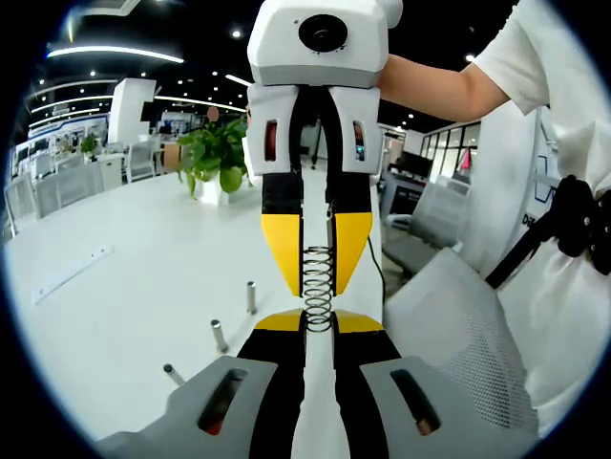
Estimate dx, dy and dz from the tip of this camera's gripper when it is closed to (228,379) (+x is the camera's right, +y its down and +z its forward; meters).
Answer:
(-0.033, -0.006, -0.066)

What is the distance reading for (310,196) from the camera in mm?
935

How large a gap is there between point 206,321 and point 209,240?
24.2 cm

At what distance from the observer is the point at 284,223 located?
0.105m

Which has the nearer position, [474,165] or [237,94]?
[474,165]

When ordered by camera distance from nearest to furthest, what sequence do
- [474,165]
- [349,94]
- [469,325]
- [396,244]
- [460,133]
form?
[349,94] < [469,325] < [396,244] < [474,165] < [460,133]

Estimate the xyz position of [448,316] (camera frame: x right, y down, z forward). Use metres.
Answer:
(0.185, 0.125, 0.216)

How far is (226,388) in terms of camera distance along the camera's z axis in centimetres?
4.6

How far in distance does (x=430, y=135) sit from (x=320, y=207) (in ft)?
20.242

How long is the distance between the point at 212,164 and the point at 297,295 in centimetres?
55.1

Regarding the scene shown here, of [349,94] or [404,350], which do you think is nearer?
[349,94]

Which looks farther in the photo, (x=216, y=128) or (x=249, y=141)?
(x=216, y=128)

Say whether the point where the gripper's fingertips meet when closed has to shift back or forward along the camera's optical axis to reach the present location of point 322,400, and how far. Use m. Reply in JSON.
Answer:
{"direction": "forward", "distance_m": 0.056}

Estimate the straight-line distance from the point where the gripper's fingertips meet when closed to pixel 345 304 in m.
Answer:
0.244

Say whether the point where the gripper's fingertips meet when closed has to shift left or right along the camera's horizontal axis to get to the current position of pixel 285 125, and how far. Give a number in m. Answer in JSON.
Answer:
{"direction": "left", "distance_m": 0.019}

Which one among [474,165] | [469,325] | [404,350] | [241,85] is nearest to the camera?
[469,325]

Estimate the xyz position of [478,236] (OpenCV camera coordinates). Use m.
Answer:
(1.781, 0.121, 1.667)

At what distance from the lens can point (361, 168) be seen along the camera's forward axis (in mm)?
106

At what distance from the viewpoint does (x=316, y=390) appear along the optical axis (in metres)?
0.184

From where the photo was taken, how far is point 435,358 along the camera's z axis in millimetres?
184

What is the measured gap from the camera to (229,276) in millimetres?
346

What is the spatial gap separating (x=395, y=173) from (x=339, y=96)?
3.390 metres

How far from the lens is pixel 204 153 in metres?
0.524

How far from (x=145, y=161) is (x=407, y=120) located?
634.5 cm

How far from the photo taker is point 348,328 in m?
0.087

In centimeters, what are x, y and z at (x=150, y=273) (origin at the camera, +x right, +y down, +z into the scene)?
(-31.0, 9.1, 28.2)

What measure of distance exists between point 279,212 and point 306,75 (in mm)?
77
